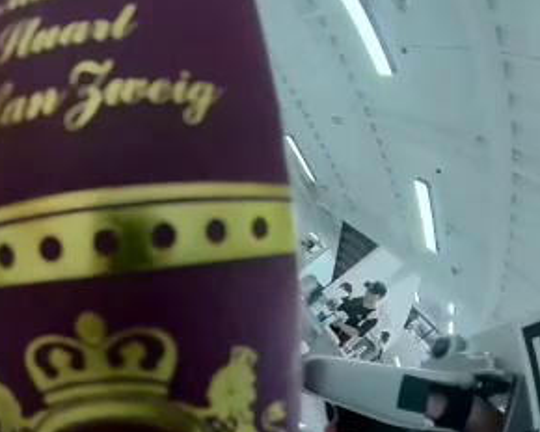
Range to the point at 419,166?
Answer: About 140.0 in
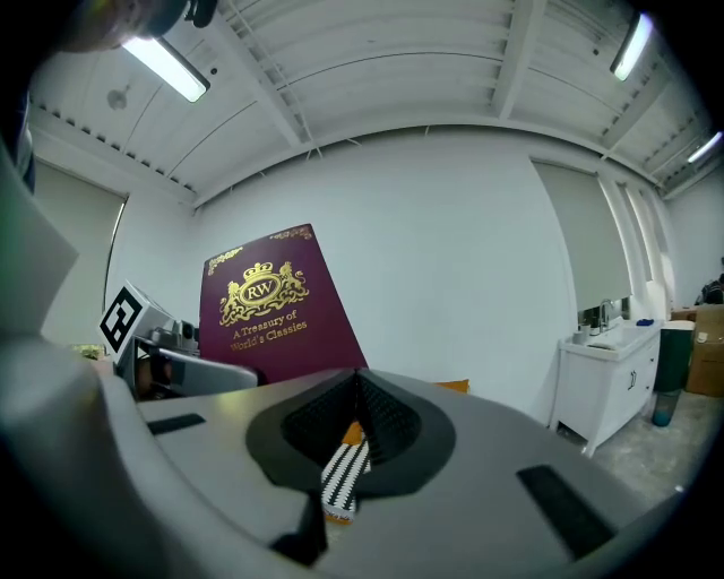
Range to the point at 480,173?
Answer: About 41.4 in
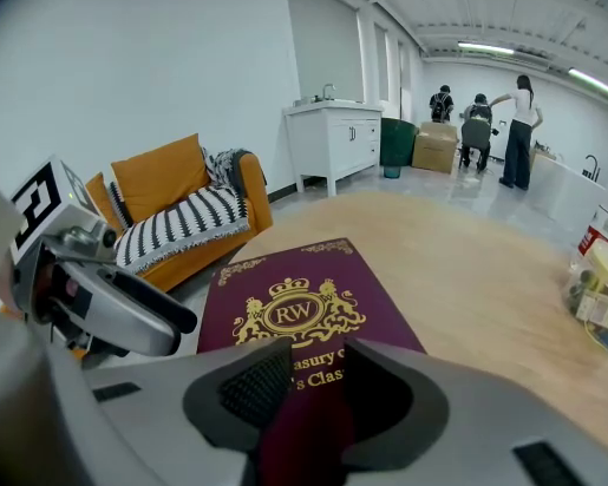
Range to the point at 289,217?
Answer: About 14.3 in
